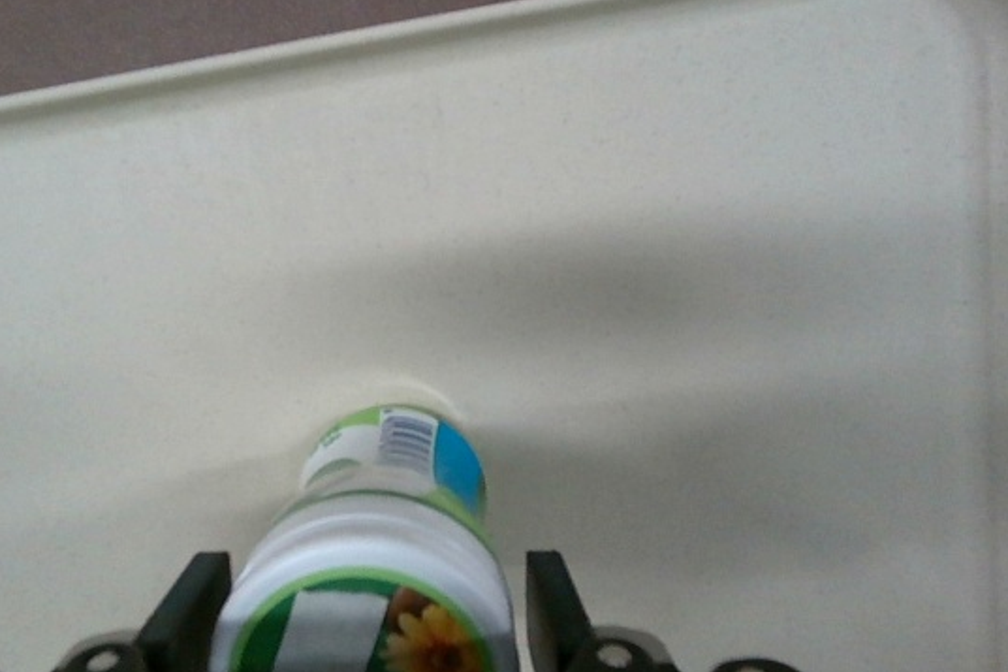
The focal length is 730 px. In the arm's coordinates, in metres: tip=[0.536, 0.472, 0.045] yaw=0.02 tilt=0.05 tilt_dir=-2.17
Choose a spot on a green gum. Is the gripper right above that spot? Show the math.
Green gum: at (373, 597)
Where the gripper would land: (380, 573)
Offset right in the image ≈ 0.002 m
Offset up in the image ≈ 0.014 m, ignoring height (the point only appears below the landing spot because of the viewpoint)
Image right, in the arm's axes = (cos(yaw), sin(yaw)) = (cos(0.02), sin(0.02)) = (1.000, 0.020)
Image up, in the arm's axes = (-sin(yaw), cos(yaw)) = (-0.020, 1.000)
Move = offset right × image right + offset up × image up = 0.002 × (1.000, 0.020) + 0.014 × (-0.020, 1.000) = (0.002, 0.014) m
Target = tip + move = (0.536, 0.472) + (0.002, 0.014) = (0.538, 0.486) m
Distance to move = √(0.002² + 0.014²) = 0.014 m
Lined up (within 0.02 m)? 0.014 < 0.02, so yes
